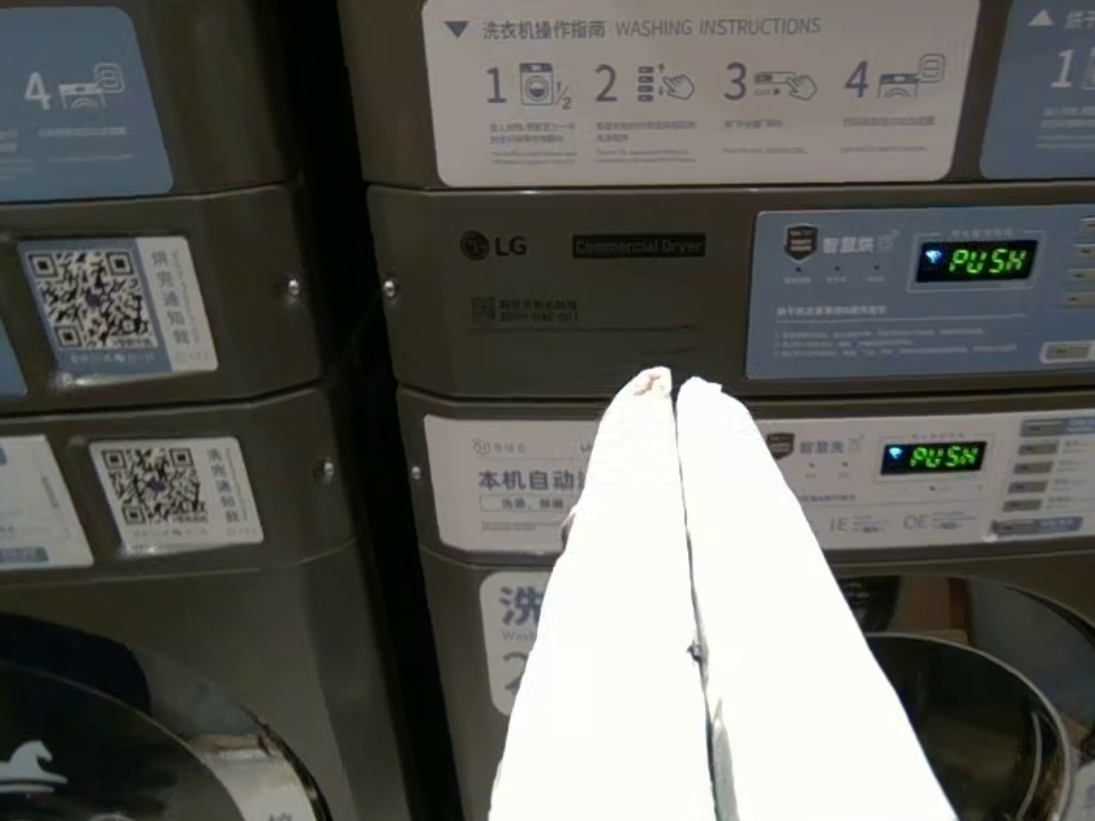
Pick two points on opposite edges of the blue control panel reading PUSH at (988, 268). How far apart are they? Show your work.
Real size ≈ 10.3 cm
Endpoints: (987, 207), (992, 371)
Size in the image = √((992 - 987)² + (371 - 207)²) = 164 px
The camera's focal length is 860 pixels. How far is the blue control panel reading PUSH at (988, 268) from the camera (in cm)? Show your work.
Depth = focal length · real size / size in the image = 860 · 10.3 / 164 = 54.0 cm
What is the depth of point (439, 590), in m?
0.646
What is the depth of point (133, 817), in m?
0.756
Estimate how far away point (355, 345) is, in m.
0.597
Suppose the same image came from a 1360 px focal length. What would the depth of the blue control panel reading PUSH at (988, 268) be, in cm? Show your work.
Depth = focal length · real size / size in the image = 1360 · 10.3 / 164 = 85.4 cm
